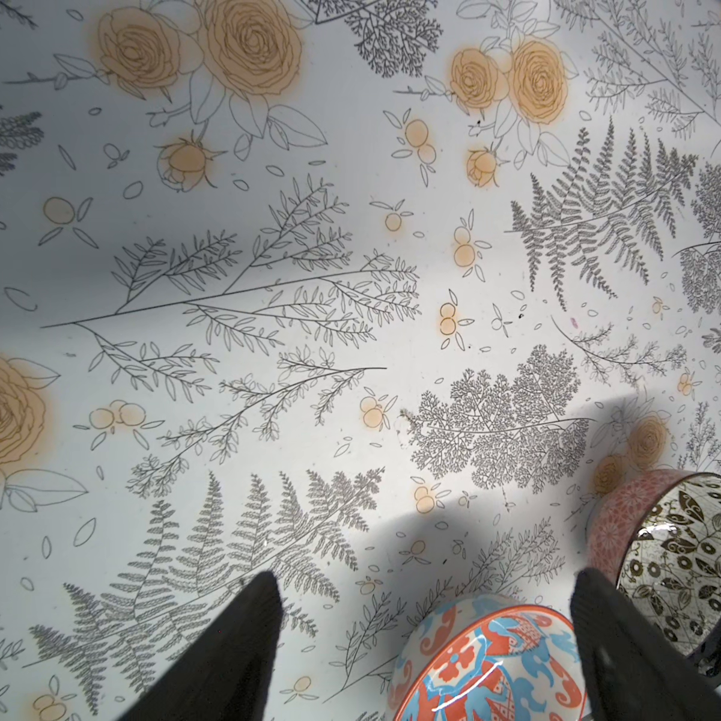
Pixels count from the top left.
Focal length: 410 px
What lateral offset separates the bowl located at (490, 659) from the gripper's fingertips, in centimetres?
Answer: right by 4.3 centimetres
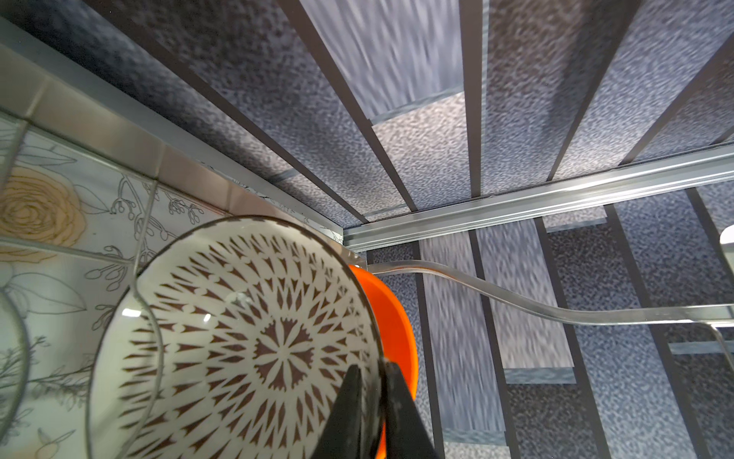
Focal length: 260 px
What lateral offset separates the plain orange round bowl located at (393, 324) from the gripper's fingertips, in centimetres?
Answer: right by 1.3 centimetres
